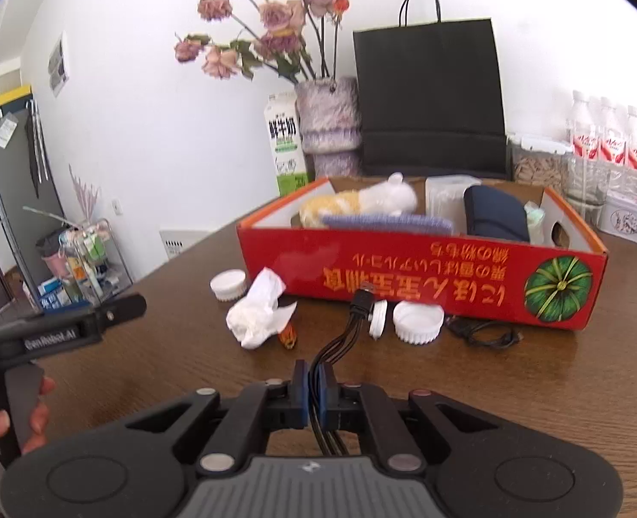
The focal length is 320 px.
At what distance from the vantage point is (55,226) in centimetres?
188.1

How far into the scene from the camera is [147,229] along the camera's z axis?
52.34 inches

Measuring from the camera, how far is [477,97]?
0.41 meters

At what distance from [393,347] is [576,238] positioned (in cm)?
20.5

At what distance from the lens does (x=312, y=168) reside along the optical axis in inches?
27.11

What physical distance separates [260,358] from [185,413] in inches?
7.19

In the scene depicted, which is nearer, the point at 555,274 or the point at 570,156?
the point at 555,274

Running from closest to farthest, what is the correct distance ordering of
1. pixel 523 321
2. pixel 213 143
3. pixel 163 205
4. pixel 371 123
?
pixel 523 321 → pixel 371 123 → pixel 213 143 → pixel 163 205

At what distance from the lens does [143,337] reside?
298 millimetres

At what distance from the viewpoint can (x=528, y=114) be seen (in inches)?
18.07

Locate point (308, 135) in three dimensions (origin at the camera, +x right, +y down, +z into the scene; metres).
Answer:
(-0.018, -0.243, 0.594)

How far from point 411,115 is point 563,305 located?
1.339 ft

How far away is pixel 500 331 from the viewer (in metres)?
0.23

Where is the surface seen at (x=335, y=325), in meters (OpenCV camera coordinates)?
(0.014, 0.057, 0.271)

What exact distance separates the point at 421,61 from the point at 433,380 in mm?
487

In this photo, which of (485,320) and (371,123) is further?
(371,123)

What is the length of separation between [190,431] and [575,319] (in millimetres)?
271

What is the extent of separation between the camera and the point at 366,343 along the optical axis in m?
0.25

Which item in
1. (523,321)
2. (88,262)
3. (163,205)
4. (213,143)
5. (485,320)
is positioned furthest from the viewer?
(88,262)

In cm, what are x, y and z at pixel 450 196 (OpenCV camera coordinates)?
(14.1, -6.9, 31.8)

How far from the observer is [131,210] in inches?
52.45

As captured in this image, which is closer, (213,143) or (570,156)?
(570,156)

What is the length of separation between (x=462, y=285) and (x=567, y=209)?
0.574ft
